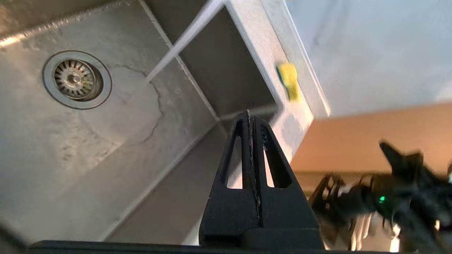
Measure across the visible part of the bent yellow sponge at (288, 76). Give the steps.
True size ~ 9.8 cm
Edge pixels: (284, 63), (296, 101)
Apparent size = sqrt((296 - 284)**2 + (101 - 63)**2) = 40 px
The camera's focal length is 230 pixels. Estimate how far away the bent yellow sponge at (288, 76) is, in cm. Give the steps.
Depth = focal length * true size / apparent size = 230 * 9.8 / 40 = 56.4 cm
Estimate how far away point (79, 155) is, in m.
0.431
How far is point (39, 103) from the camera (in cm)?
40.1
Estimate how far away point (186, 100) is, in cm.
62.3
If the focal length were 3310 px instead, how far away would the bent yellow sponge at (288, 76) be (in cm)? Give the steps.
Depth = focal length * true size / apparent size = 3310 * 9.8 / 40 = 811.0 cm
